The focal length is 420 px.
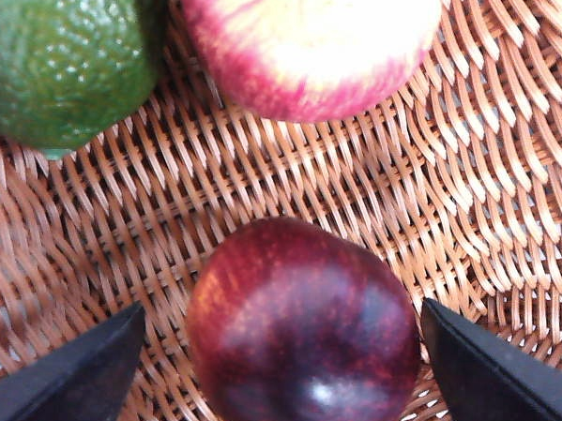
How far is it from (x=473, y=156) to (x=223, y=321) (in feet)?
0.341

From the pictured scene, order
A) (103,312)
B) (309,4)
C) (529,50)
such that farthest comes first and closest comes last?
(103,312) → (529,50) → (309,4)

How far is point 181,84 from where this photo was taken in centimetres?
15.2

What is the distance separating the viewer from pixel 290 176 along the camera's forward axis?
161 mm

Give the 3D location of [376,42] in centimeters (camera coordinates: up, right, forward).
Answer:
(3.8, 2.2, 9.7)

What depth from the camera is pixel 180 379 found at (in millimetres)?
156

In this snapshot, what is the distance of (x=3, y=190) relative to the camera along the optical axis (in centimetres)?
13.0

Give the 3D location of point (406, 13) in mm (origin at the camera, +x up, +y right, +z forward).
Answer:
(45, 28, 97)

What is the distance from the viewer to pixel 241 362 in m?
0.099

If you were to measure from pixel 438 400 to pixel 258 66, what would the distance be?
0.131 meters

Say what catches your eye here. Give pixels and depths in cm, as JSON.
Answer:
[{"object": "bumpy green fruit", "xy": [62, 66], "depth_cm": 10.5}, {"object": "red-and-yellow apple", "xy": [314, 46], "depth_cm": 9.5}, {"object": "plum", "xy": [301, 331], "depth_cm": 9.8}]

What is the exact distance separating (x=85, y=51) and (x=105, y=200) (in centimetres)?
5.8

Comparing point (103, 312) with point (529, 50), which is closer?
point (529, 50)

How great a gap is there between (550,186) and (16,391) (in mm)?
147

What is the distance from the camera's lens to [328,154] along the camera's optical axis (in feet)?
0.524

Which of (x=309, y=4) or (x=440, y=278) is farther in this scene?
(x=440, y=278)

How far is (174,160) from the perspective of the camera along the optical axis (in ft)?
0.504

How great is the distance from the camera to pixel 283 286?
100mm
